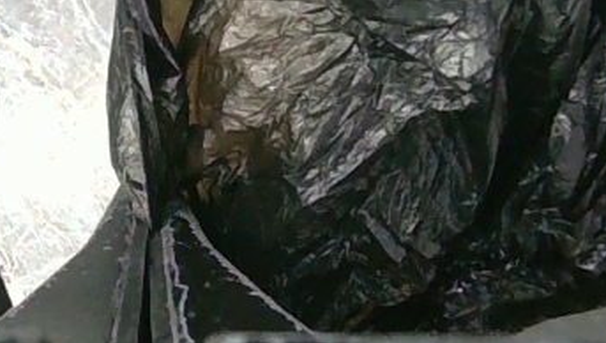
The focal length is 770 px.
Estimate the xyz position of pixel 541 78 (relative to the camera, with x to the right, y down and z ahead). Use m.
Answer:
(0.033, -0.013, 0.116)

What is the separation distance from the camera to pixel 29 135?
199 millimetres

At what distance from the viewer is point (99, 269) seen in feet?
0.31

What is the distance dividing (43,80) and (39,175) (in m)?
0.03

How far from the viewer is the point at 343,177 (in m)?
0.11

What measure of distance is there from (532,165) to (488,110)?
20mm

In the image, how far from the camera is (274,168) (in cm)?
11.3

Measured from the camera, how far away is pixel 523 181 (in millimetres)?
125

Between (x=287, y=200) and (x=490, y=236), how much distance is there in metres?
0.04

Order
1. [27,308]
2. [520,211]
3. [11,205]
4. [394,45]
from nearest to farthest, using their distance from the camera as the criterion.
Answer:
[27,308] → [394,45] → [520,211] → [11,205]

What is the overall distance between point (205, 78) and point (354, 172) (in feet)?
0.09

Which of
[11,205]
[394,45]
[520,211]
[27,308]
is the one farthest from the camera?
[11,205]

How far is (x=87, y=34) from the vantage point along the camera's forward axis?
19.8 cm

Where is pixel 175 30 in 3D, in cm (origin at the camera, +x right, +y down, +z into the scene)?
(-2.0, -2.3, 12.0)

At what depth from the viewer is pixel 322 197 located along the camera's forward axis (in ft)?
0.36

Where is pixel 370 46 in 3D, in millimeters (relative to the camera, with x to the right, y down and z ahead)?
(9, -17, 108)

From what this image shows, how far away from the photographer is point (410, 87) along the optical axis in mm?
107

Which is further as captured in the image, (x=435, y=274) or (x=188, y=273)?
(x=435, y=274)

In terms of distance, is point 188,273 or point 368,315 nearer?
point 188,273

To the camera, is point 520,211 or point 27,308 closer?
point 27,308

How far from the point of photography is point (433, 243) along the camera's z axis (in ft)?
0.37

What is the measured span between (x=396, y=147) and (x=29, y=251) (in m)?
0.13

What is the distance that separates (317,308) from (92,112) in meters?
0.10
